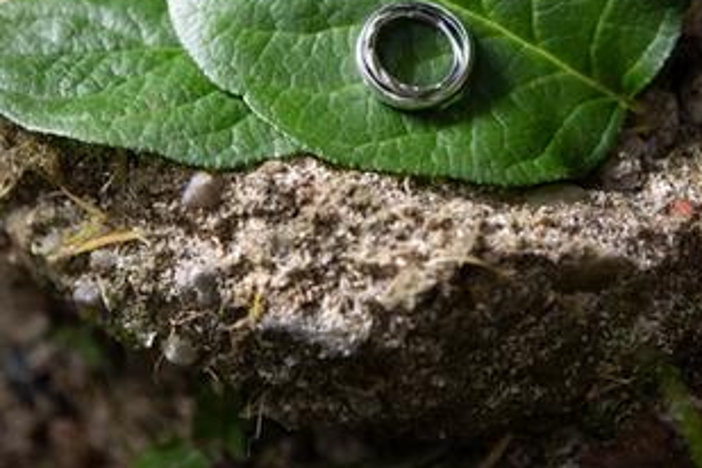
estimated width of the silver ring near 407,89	22 millimeters.
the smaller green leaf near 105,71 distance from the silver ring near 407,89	60 millimeters.
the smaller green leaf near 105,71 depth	398 millimeters.
